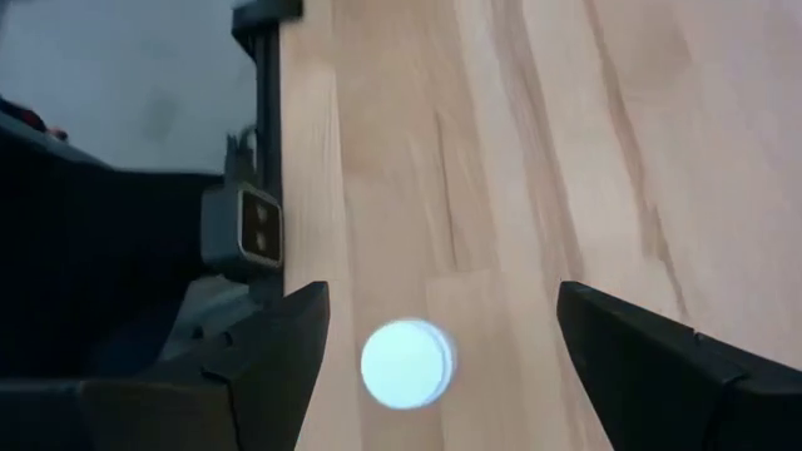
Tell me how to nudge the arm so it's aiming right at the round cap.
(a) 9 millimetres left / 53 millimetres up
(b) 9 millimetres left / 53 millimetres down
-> (b)
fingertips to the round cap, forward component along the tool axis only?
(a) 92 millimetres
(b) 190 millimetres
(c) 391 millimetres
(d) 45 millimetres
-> (d)
